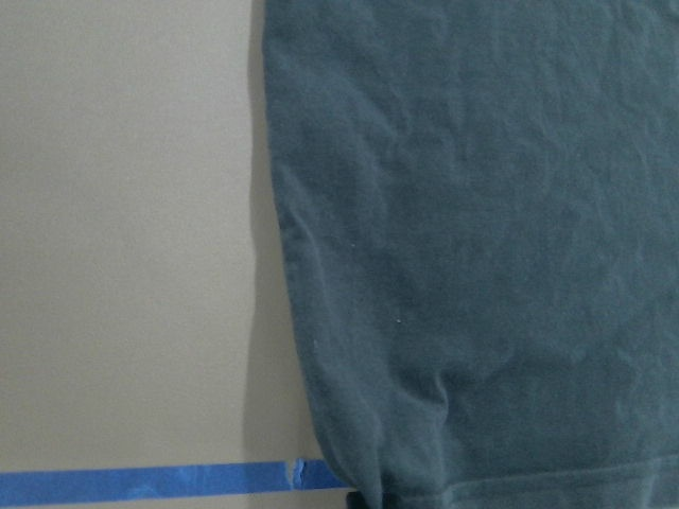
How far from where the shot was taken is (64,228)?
0.526 feet

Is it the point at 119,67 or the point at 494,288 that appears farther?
the point at 494,288

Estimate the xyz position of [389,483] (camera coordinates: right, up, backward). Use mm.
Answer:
(18, -81, -177)

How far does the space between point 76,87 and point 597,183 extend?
224 millimetres

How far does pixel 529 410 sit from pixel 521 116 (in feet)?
0.428

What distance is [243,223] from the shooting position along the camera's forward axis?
180 millimetres

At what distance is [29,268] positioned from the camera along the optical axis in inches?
6.11

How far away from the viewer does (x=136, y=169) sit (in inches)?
6.72

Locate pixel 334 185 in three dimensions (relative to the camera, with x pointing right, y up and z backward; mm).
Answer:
(-2, 28, -191)

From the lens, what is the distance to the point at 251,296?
0.579 feet

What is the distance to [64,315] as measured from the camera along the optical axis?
156mm

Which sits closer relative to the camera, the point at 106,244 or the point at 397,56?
the point at 106,244

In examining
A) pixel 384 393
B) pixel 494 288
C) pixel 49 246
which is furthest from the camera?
pixel 494 288

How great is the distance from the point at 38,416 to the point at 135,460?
0.032 m

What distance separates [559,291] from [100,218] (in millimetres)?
187

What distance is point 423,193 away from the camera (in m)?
0.204

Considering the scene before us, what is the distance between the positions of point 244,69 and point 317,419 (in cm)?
13.3

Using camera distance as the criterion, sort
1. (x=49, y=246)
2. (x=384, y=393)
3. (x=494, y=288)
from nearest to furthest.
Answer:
(x=49, y=246), (x=384, y=393), (x=494, y=288)

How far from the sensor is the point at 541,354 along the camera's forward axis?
0.684ft

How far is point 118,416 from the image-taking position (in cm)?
15.6

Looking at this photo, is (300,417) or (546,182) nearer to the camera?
(300,417)

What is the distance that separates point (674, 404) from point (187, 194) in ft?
0.763

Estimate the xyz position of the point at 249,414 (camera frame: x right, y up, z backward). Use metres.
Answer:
(-0.031, -0.054, -0.169)
